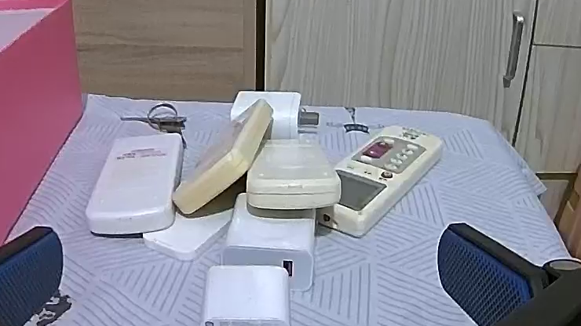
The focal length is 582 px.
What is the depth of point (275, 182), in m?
0.307
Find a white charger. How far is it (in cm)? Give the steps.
Pixel: (246, 306)
Edges: (202, 314), (289, 316)
Span in pixels = √((289 - 202)² + (316 - 314)²) = 87 px
Real span ≈ 3.9 cm
Distance from the camera = focal length × real span / span in pixels = 582 × 3.9 / 87 = 26.1 cm
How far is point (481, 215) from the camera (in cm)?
35.3
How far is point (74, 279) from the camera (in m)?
0.298
